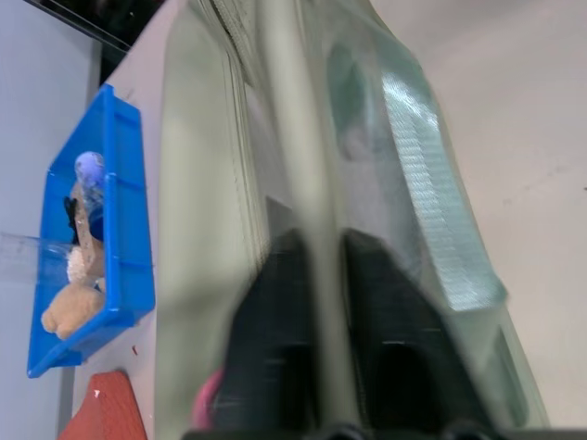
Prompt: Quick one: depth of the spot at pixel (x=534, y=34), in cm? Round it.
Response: 21

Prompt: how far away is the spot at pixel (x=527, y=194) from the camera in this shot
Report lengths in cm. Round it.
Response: 19

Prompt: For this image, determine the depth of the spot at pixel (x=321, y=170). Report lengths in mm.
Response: 89

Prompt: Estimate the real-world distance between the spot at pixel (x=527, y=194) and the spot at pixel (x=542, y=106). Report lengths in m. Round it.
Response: 0.05

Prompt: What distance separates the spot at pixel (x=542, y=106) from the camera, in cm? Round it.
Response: 20

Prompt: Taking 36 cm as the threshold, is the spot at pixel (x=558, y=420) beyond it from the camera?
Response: no

